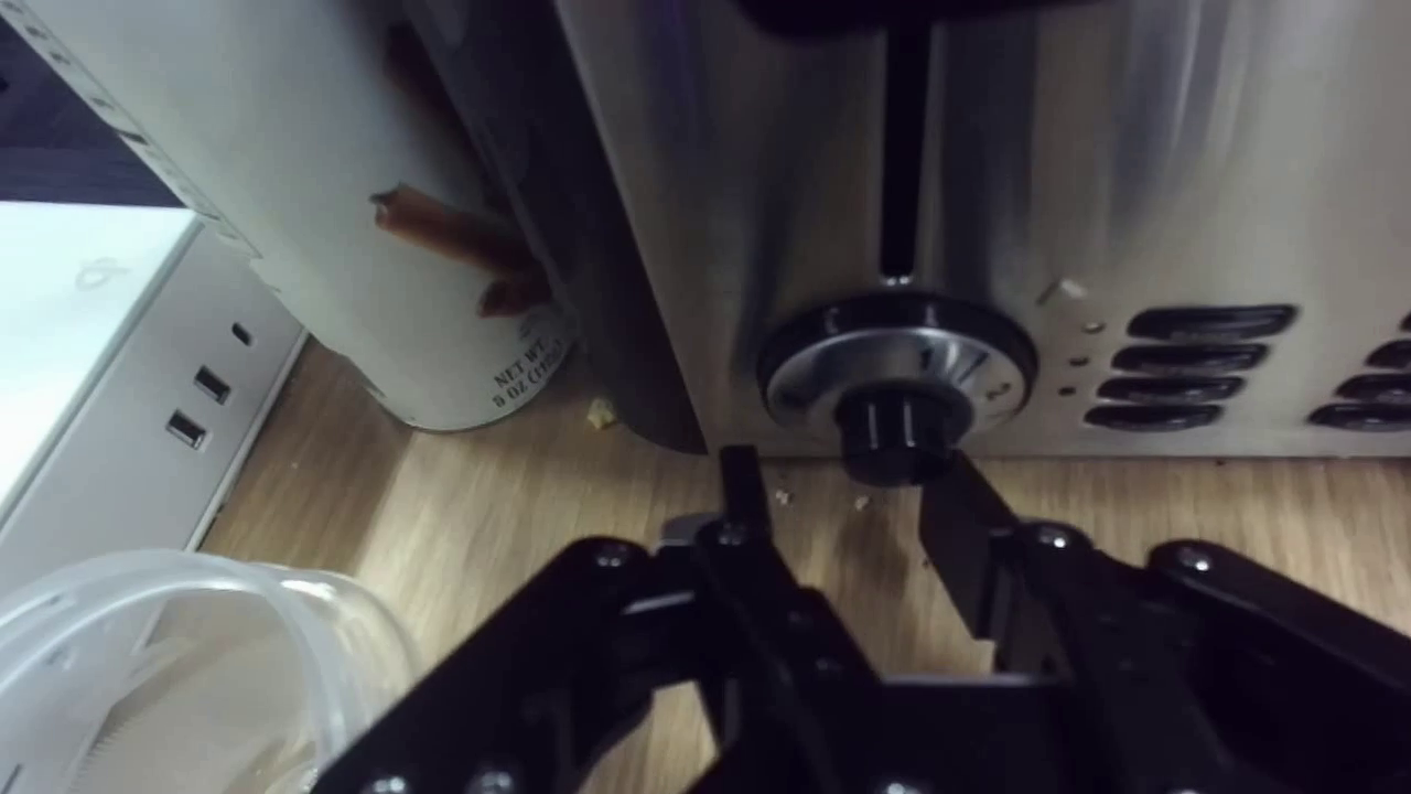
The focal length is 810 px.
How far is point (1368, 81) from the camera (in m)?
0.10
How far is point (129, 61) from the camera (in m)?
0.12
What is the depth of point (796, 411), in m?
0.15
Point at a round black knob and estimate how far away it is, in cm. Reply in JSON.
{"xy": [904, 426], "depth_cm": 14.2}
